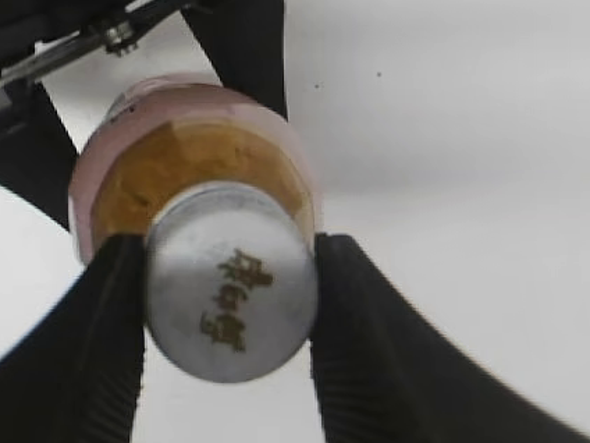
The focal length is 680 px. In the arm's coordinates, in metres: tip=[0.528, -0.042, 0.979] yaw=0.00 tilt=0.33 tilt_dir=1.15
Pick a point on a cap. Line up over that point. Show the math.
Cap: at (231, 301)
Where the gripper would land: (231, 287)
Offset right in the image: about -0.003 m
Offset up in the image: about 0.006 m (as if seen from straight overhead; perspective puts the point's pixel below the landing spot)
Image right, in the arm's axes = (cos(yaw), sin(yaw)) = (cos(0.00), sin(0.00)) = (1.000, 0.000)
Image up, in the arm's axes = (-sin(yaw), cos(yaw)) = (0.000, 1.000)
Move = offset right * image right + offset up * image up = -0.003 * (1.000, 0.000) + 0.006 * (0.000, 1.000) = (-0.003, 0.006) m
New position = tip + move = (0.528, -0.042) + (-0.003, 0.006) = (0.525, -0.036) m
Length of the move = sqrt((-0.003)^2 + 0.006^2) = 0.007 m
Lined up before moving (within 0.02 m)? 0.007 < 0.02, so yes
